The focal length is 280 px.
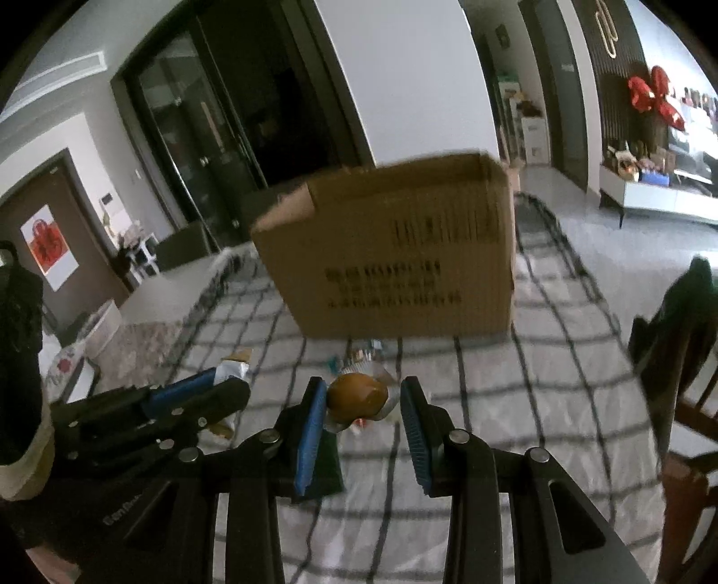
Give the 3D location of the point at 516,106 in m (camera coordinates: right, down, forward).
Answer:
(1.818, -2.418, 2.252)

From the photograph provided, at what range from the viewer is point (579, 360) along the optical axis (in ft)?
0.644

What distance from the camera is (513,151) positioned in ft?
8.557

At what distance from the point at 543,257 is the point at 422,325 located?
0.684 ft

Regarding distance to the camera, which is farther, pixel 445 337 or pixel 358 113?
pixel 358 113

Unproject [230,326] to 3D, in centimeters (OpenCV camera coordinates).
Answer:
(-21.5, 2.7, 41.4)

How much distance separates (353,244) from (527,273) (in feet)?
0.738

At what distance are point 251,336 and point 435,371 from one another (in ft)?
0.860

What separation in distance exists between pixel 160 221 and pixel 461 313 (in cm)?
224.5

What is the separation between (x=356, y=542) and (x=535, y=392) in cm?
18.7

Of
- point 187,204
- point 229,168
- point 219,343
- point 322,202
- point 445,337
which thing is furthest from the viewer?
point 187,204

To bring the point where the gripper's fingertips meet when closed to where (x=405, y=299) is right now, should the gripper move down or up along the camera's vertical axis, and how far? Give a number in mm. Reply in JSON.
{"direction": "up", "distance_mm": 45}

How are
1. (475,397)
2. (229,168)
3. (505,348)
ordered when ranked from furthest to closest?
(229,168), (505,348), (475,397)

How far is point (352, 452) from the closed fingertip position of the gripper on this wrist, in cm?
11.7

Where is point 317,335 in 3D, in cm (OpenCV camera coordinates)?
(-5.3, 3.0, 31.7)

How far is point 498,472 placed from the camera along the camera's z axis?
6.4 centimetres

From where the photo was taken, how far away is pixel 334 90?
3.342 ft

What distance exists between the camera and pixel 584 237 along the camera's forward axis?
53.09 inches

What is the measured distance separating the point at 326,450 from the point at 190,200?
6.668ft

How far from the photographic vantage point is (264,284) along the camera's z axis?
482 millimetres

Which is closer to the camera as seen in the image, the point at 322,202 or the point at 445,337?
the point at 445,337

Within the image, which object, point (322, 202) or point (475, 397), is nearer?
point (475, 397)

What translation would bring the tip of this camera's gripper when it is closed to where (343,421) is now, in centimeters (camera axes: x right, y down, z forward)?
(-1.0, 1.2, -1.5)

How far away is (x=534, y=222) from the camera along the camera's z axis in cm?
37.0

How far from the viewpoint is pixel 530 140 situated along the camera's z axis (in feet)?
7.519

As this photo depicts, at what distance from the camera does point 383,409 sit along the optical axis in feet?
0.381

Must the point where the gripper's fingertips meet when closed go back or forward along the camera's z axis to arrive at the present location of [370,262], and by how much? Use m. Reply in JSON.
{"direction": "forward", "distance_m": 0.096}
